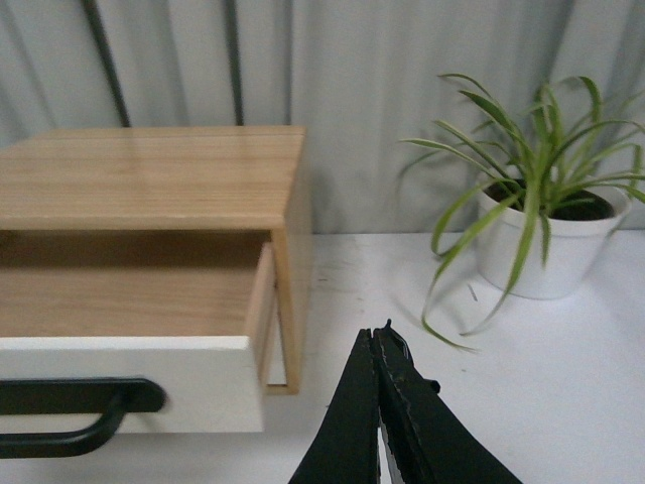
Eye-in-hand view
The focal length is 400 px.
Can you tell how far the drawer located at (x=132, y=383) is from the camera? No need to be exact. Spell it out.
twenty-two centimetres
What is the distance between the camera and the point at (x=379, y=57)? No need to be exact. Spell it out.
fifty-three centimetres
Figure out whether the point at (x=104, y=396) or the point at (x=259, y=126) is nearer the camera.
the point at (x=104, y=396)
